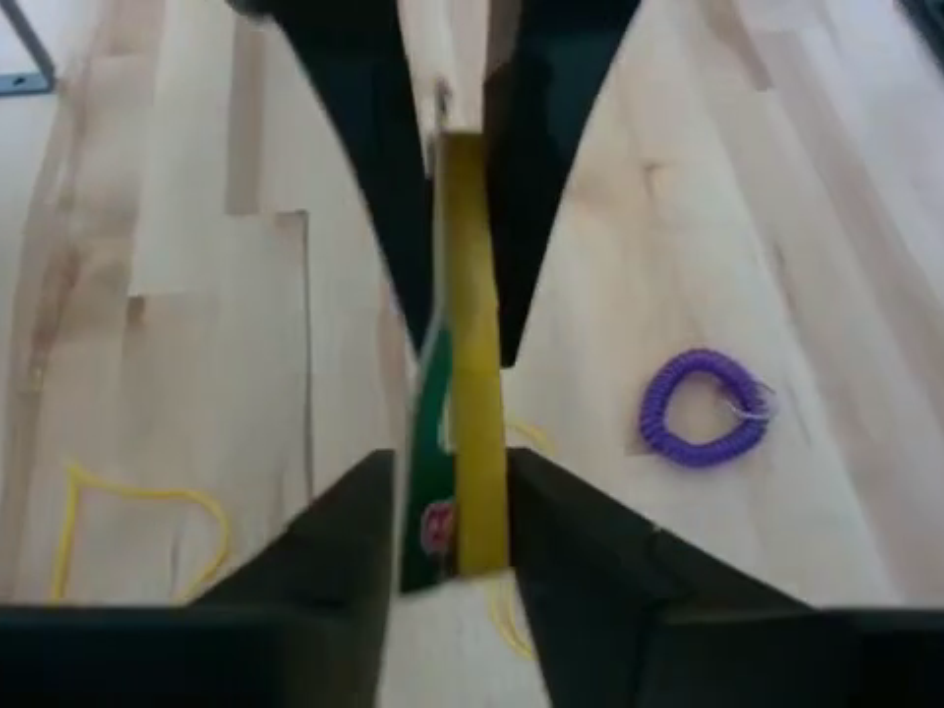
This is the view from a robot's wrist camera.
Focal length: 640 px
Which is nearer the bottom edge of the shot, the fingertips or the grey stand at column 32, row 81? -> the fingertips
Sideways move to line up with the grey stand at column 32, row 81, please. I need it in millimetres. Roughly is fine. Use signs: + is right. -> -224
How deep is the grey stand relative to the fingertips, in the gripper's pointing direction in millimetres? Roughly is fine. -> 306
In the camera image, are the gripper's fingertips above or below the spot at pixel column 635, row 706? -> above
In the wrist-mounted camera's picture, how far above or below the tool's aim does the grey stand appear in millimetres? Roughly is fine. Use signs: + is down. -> -83
